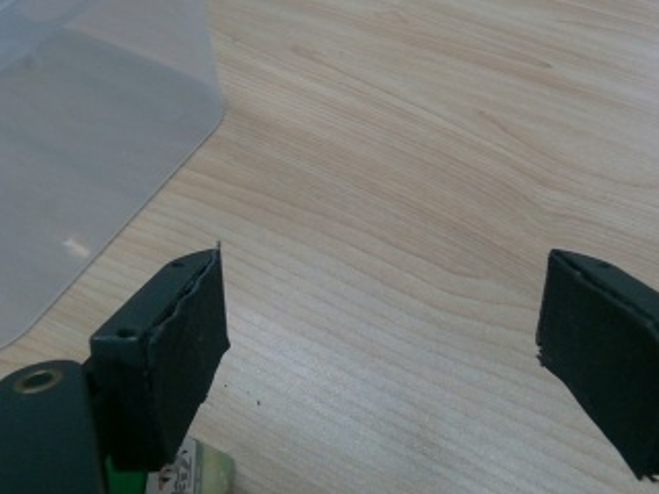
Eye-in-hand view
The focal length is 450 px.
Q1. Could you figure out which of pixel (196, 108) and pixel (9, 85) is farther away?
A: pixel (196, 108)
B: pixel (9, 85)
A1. A: pixel (196, 108)

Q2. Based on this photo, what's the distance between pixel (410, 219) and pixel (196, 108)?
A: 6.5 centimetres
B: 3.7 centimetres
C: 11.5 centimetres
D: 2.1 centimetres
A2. C: 11.5 centimetres

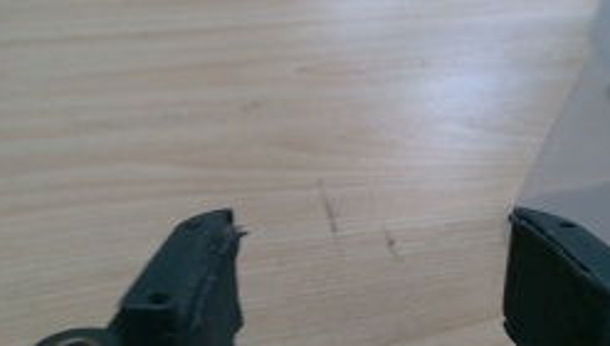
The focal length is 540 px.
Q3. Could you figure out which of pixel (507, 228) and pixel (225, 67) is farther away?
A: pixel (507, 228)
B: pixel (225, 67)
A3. B: pixel (225, 67)

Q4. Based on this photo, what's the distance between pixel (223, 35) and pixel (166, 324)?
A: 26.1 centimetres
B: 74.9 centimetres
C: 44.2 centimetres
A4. A: 26.1 centimetres

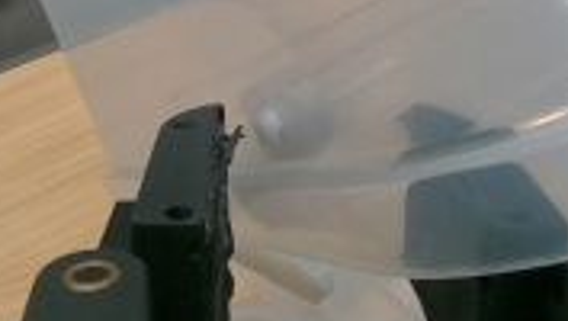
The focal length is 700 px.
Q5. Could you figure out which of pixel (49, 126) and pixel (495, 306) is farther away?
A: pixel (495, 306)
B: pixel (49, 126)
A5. B: pixel (49, 126)

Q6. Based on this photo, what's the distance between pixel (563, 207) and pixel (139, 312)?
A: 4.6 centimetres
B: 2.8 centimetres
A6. A: 4.6 centimetres

